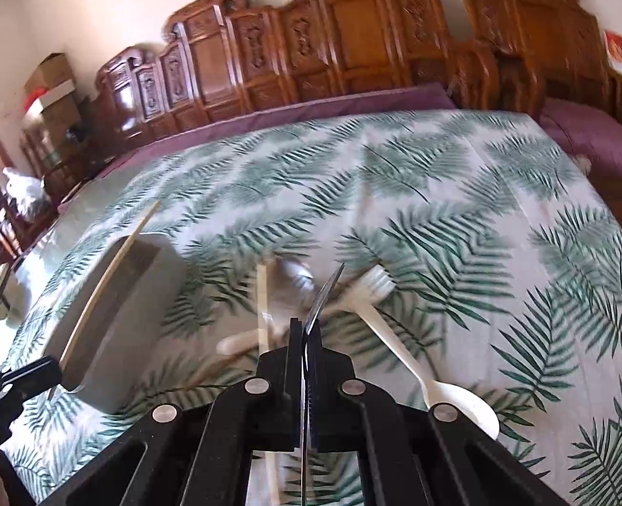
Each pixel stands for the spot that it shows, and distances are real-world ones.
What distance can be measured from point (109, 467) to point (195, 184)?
1.742ft

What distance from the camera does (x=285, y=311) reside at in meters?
0.225

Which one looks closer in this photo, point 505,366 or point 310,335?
point 310,335

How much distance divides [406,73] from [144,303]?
1.169 meters

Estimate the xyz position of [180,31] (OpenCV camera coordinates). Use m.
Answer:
(-0.647, -1.120, 1.053)

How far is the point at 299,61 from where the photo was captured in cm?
105.0

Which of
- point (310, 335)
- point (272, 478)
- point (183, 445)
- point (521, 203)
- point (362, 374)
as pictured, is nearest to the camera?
point (183, 445)

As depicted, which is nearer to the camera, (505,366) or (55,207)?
(505,366)

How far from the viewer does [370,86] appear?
1.035m

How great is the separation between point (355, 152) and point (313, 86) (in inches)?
33.54

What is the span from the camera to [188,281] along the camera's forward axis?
0.319m

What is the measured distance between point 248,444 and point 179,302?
10.61 inches

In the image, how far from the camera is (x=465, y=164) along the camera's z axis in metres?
0.356

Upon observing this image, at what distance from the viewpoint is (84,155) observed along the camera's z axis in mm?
1404

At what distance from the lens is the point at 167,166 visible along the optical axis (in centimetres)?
65.1

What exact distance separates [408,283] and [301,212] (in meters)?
0.165

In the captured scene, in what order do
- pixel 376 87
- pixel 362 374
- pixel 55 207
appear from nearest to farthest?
pixel 362 374 < pixel 376 87 < pixel 55 207

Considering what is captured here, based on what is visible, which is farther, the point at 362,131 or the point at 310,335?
the point at 362,131

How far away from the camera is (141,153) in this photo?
131.8 cm

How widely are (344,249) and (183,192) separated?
1.169ft

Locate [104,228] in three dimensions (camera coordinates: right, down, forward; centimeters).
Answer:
(-43.5, -5.4, 50.8)

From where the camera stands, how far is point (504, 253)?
0.240 m

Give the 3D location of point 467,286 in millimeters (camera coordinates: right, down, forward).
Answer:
(136, 28, 228)
